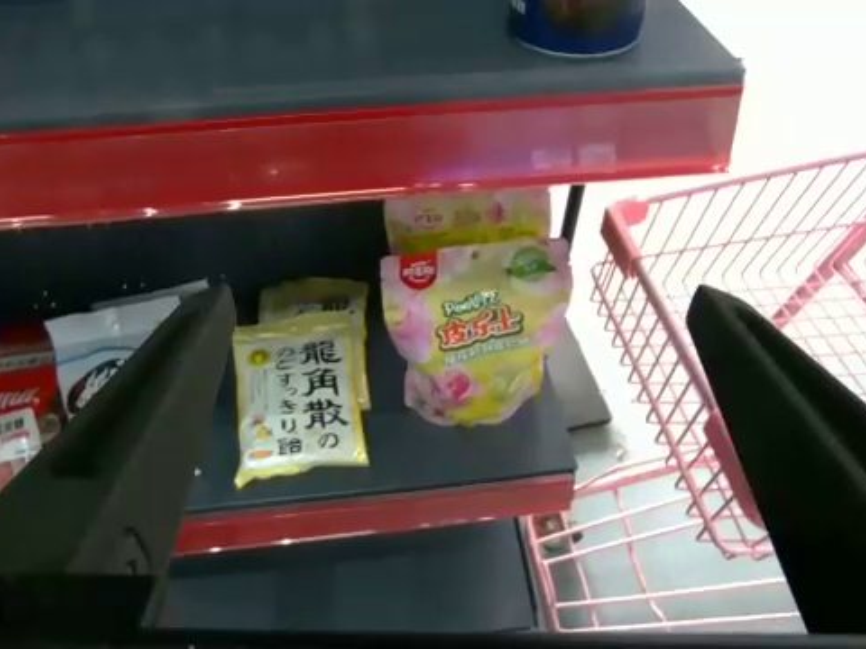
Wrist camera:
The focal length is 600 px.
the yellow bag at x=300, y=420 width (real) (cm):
12.2
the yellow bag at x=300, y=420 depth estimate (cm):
60.5
